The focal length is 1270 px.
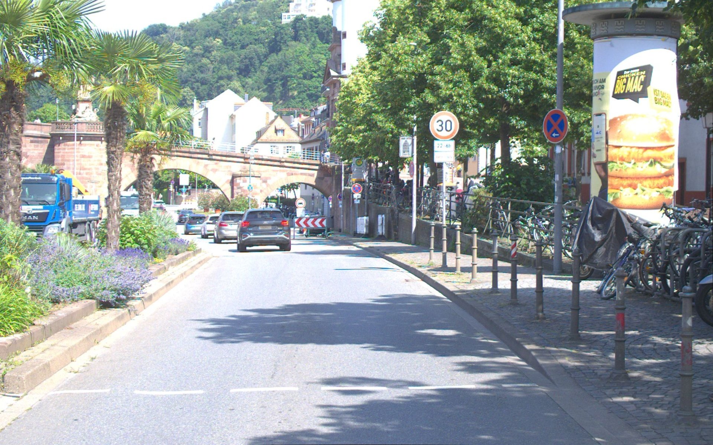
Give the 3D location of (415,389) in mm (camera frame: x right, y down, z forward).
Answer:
(486, 1352, 10111)

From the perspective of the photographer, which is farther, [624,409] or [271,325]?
[271,325]

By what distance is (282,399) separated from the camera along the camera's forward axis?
963 centimetres

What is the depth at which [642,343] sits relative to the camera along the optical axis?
39.7ft

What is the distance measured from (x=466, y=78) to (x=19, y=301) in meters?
22.2

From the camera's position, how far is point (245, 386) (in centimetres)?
1033

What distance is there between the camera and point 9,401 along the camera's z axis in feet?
31.6

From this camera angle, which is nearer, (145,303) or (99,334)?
(99,334)

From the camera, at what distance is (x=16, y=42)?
48.2ft

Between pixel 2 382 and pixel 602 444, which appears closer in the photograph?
pixel 602 444

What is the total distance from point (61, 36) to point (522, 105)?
942 inches

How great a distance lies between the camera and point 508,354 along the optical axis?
40.2ft

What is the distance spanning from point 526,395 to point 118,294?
7.36 meters

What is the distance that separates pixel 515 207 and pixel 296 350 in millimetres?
22211

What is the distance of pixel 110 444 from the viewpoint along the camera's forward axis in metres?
7.97

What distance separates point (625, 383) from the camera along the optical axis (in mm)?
10135

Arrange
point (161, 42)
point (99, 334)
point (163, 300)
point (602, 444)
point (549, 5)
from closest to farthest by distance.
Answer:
point (602, 444), point (99, 334), point (163, 300), point (161, 42), point (549, 5)

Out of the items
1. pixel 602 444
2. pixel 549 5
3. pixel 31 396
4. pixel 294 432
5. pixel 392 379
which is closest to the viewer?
pixel 602 444

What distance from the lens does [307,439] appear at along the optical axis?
314 inches

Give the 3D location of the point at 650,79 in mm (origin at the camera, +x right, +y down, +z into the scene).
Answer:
(4745, -2215, 20395)

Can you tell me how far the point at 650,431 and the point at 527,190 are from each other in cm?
2615

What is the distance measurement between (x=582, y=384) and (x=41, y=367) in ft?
14.5

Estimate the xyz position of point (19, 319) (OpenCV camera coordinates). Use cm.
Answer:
(-301, 91, 1143)
